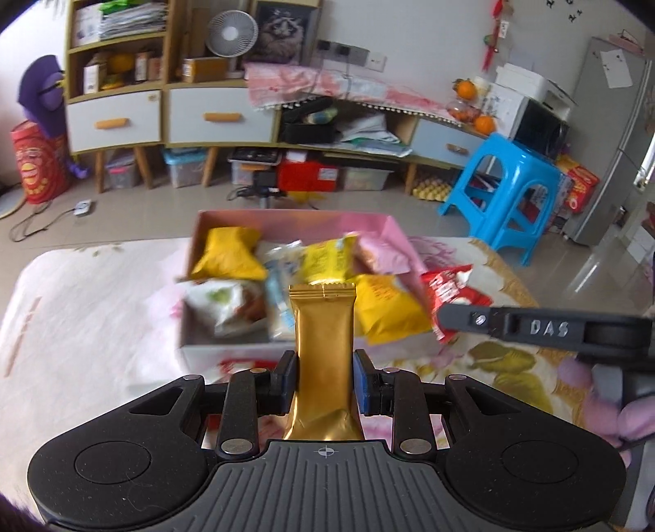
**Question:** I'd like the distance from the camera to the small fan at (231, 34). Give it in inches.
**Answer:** 28.6

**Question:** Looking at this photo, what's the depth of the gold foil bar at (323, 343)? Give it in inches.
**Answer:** 5.6

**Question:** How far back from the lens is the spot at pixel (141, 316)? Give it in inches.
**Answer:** 10.3

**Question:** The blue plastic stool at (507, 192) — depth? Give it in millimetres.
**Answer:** 914

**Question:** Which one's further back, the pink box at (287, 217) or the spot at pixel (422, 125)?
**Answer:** spot at pixel (422, 125)

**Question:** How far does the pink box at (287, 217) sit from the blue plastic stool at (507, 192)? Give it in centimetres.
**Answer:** 91.1

